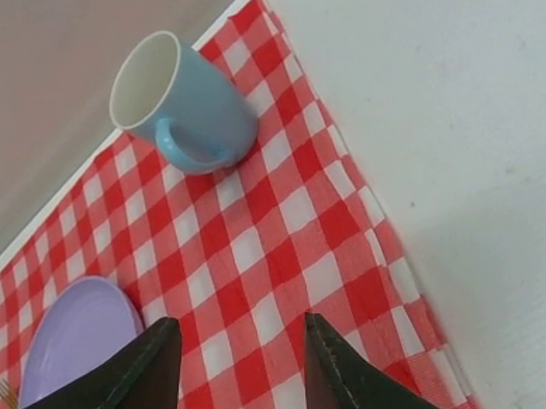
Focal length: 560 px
- The lilac plate at x=93, y=321 won't move. To reach it, does the blue mug go up or down in the image? Answer in JSON.
- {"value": "down"}
- camera frame: the location of the red-and-white checked cloth at x=246, y=248 relative to the lilac plate at x=93, y=321, as left/right, up/down, forward/back distances? Give it in centimeters. Use signs: + is left and down and forward. Answer in JSON.
- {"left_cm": -15.3, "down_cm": -7.0, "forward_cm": -10.8}
